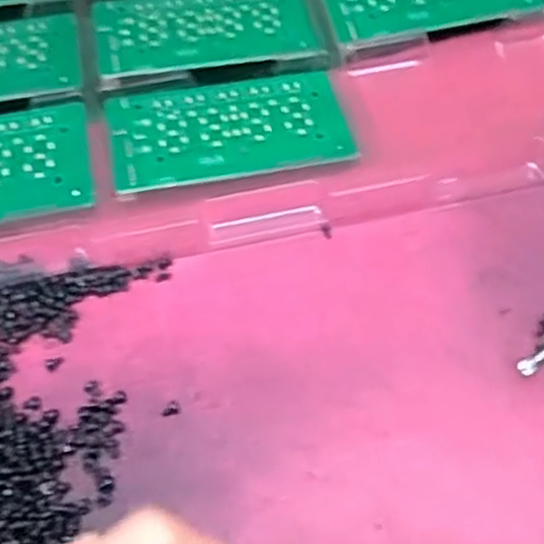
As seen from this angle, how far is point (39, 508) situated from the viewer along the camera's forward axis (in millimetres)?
277

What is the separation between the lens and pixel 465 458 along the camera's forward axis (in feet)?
0.936

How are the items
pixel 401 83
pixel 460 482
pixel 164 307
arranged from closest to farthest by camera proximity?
pixel 460 482 → pixel 164 307 → pixel 401 83

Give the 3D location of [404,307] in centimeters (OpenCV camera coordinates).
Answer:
(5.4, 1.4, 31.5)

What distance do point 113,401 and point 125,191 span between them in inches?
3.55

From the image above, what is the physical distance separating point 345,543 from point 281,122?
18.2 centimetres

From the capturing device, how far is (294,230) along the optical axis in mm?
333

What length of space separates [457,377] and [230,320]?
3.62 inches

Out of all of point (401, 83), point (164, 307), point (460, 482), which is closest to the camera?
point (460, 482)

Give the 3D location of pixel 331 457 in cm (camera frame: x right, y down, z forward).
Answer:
(2.2, 6.7, 28.7)

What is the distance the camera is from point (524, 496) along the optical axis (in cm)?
27.7

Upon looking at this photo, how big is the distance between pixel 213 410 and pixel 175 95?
15.2cm

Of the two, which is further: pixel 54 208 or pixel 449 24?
pixel 449 24

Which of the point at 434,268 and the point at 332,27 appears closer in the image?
the point at 434,268

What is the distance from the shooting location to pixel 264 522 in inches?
10.87

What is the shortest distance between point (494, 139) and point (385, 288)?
91 mm

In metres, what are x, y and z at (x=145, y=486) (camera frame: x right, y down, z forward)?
(-0.045, 0.077, 0.285)

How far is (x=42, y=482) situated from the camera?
0.282 m

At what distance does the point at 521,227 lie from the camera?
33.3 cm

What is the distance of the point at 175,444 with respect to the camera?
0.292 meters

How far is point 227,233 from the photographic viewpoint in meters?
0.330

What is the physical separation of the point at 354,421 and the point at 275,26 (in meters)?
0.204

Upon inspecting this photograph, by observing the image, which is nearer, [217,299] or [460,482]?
[460,482]
